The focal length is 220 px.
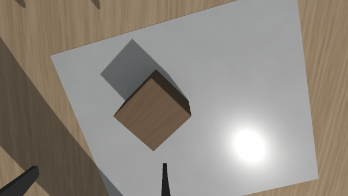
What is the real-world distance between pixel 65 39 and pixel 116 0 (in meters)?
0.079

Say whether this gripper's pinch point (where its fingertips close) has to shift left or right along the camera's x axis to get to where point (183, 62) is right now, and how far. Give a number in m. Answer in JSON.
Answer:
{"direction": "right", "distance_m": 0.056}

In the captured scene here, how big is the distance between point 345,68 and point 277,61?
87 millimetres

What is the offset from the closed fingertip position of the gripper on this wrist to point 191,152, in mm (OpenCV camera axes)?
(68, 35, 181)

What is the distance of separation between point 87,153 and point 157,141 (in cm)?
13.2

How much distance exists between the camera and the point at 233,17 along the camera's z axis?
0.264 m

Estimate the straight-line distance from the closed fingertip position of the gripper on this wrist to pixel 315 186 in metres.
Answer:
0.330

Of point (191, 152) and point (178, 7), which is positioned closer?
point (178, 7)

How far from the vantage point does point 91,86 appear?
0.289 meters

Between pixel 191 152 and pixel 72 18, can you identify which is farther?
pixel 191 152

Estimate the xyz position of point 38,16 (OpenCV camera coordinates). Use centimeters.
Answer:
(-16.2, -9.8, 26.6)

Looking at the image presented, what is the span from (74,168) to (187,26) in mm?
255

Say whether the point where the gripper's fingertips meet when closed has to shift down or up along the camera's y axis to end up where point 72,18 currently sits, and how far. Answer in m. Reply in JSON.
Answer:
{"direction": "up", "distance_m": 0.138}

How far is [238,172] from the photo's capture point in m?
0.321

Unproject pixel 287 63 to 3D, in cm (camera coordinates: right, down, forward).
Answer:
(14.3, -4.3, 27.8)

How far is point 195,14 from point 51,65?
192mm

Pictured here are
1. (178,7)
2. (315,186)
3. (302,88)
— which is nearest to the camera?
(178,7)

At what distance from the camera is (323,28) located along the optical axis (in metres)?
0.267

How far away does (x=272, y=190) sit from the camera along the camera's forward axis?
329 mm

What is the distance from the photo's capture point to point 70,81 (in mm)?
287

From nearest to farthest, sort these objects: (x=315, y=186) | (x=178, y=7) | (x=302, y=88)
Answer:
(x=178, y=7) < (x=302, y=88) < (x=315, y=186)

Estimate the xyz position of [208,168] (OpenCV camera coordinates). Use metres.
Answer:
(0.050, 0.102, 0.320)

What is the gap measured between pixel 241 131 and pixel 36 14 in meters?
0.298

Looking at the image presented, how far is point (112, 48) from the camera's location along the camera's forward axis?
0.902 ft

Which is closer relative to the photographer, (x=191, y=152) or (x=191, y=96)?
(x=191, y=96)

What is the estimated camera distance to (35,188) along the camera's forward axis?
332 mm

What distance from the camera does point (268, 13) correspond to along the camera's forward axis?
262 millimetres
